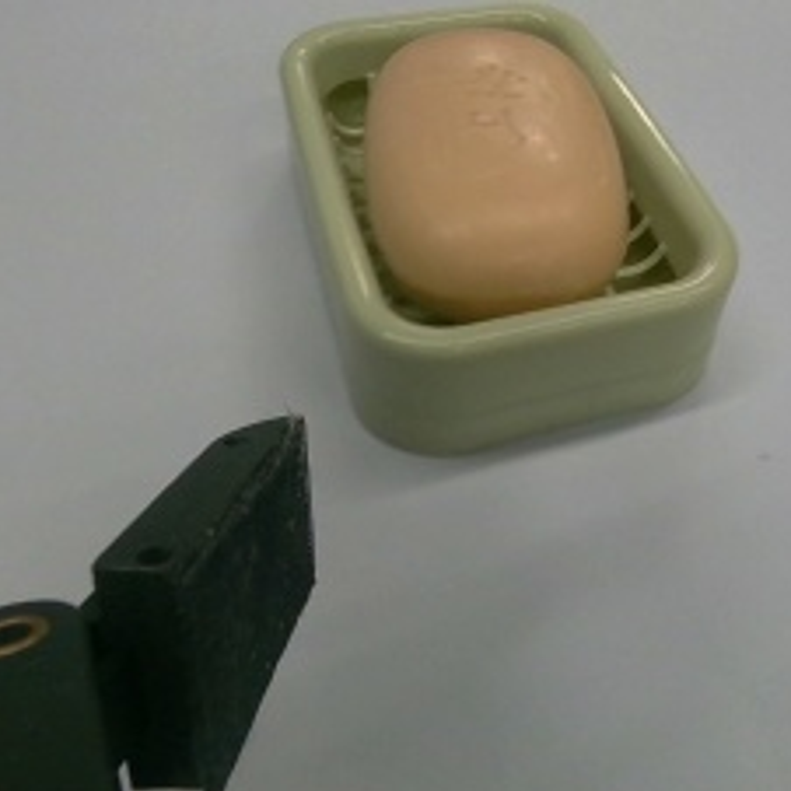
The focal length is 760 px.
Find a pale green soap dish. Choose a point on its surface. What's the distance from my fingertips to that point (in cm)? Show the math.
Where the fingertips would meet: at (555, 470), depth ~ 11.4 cm
Pale green soap dish: at (537, 372), depth ~ 15.4 cm
Forward = object depth - fingertip depth = 15.4 - 11.4 = 4.0 cm
Right of the fingertips ~ 0.0 cm
Down from the fingertips ~ -1.7 cm
Distance = sqrt(forward**2 + right**2 + down**2) = sqrt(4.0**2 + 0.0**2 + (-1.7)**2) = 4.3 cm
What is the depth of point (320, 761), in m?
0.131
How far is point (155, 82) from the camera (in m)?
0.243
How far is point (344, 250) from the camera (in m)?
0.158
